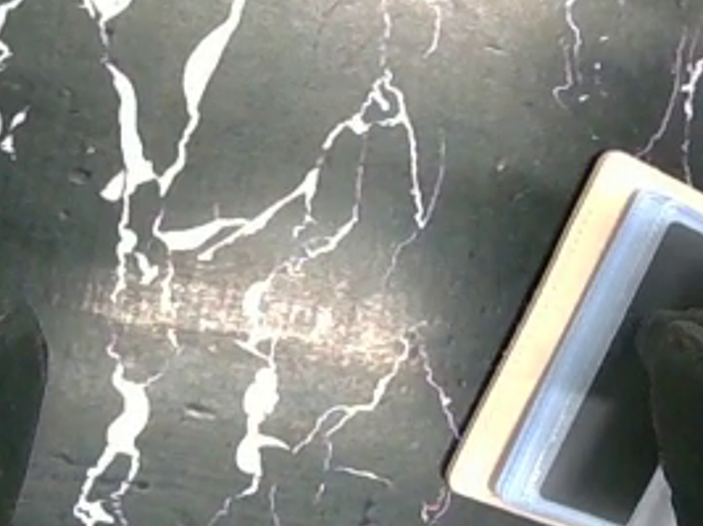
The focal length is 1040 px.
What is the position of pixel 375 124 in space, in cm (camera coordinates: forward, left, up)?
(26.2, -0.6, 3.5)

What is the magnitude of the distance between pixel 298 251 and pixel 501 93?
6.7 centimetres

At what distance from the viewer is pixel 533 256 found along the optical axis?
282 mm

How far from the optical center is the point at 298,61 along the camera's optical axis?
0.253 m

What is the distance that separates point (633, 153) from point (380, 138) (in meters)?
0.073

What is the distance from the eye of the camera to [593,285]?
11.14 inches

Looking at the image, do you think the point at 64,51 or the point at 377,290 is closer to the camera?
the point at 64,51

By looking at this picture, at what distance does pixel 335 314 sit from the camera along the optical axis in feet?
0.888

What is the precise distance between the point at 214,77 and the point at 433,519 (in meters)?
0.137

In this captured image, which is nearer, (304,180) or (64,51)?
(64,51)

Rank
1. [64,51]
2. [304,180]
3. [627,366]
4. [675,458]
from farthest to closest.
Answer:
[627,366], [304,180], [64,51], [675,458]

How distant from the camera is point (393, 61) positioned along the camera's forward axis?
259 millimetres

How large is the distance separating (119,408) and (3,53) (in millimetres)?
91

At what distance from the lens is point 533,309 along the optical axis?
0.928 feet

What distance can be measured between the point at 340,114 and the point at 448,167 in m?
0.033

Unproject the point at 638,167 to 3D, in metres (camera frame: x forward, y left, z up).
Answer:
(0.283, -0.079, 0.027)

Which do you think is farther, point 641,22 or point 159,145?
point 641,22

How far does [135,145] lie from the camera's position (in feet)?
0.809

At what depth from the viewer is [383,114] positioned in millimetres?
261

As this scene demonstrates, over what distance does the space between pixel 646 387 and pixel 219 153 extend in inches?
5.37

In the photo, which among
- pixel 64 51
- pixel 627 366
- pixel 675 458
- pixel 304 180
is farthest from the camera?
pixel 627 366

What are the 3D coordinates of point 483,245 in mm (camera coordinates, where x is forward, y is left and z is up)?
(278, -35, 5)

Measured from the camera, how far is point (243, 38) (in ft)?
0.813
